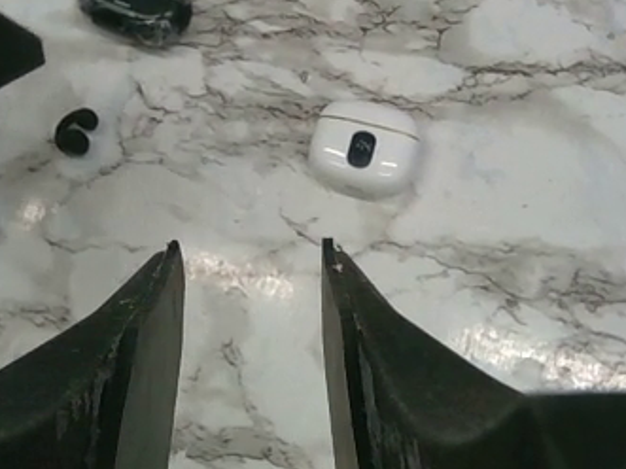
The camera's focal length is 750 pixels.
Point (403, 207) sits 38.0 centimetres from the camera.
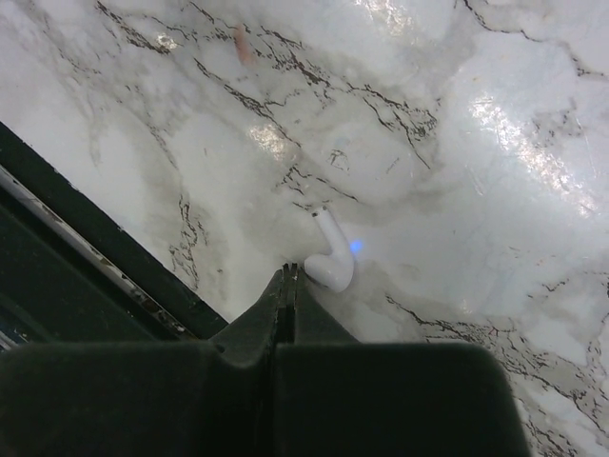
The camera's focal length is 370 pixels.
Point (366, 142) sits 13.0 centimetres from the camera.
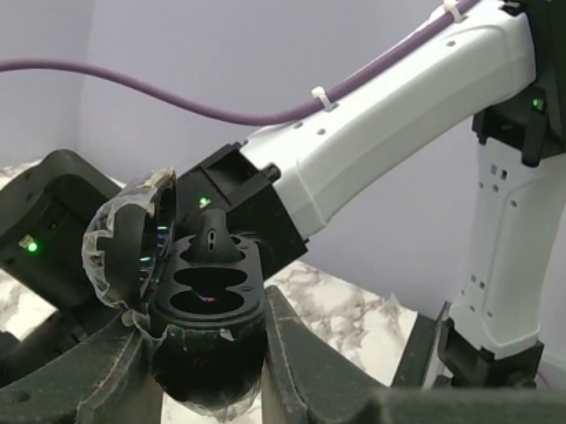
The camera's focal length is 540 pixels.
Point (400, 299) sits 88.3 centimetres from the camera.
